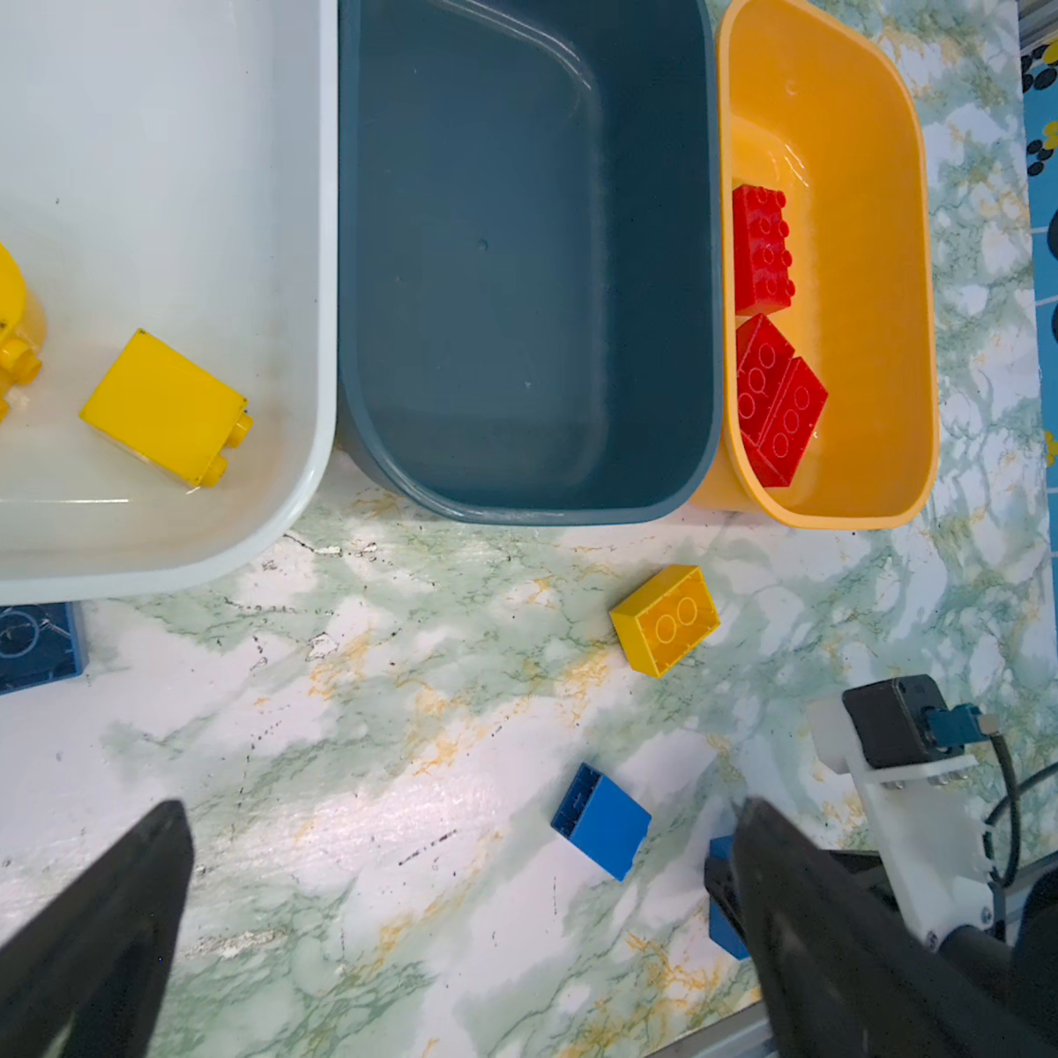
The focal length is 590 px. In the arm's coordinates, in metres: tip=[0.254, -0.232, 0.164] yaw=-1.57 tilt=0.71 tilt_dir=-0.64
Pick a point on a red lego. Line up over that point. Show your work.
Red lego: at (760, 229)
Spot straight below the gripper: (271, 666)
Gap right in the image ~ 0.247 m
Gap up in the image ~ 0.203 m
Image right, in the arm's axes = (cos(yaw), sin(yaw)) = (cos(-1.57), sin(-1.57)) = (0.001, -1.000)
Image up, in the arm's axes = (-sin(yaw), cos(yaw)) = (1.000, 0.001)
Move = gap right * image right + gap up * image up = 0.247 * (0.001, -1.000) + 0.203 * (1.000, 0.001) = (0.203, -0.247) m
Goal = tip + move = (0.254, -0.232) + (0.203, -0.247) = (0.457, -0.479) m
Length of the move = sqrt(0.203**2 + (-0.247)**2) = 0.320 m
Lined up already (within 0.02 m)? 0.320 >= 0.02, so no
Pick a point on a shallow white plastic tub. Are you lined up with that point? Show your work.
Shallow white plastic tub: at (125, 130)
Spot straight below the gripper: (271, 666)
Gap right in the image ~ -0.057 m
Gap up in the image ~ 0.184 m
Image right, in the arm's axes = (cos(yaw), sin(yaw)) = (cos(-1.57), sin(-1.57)) = (0.001, -1.000)
Image up, in the arm's axes = (-sin(yaw), cos(yaw)) = (1.000, 0.001)
Move = gap right * image right + gap up * image up = -0.057 * (0.001, -1.000) + 0.184 * (1.000, 0.001) = (0.184, 0.057) m
Goal = tip + move = (0.254, -0.232) + (0.184, 0.057) = (0.438, -0.175) m
Length of the move = sqrt(0.184**2 + 0.057**2) = 0.193 m
Lined up (within 0.02 m)? 0.193 >= 0.02, so no
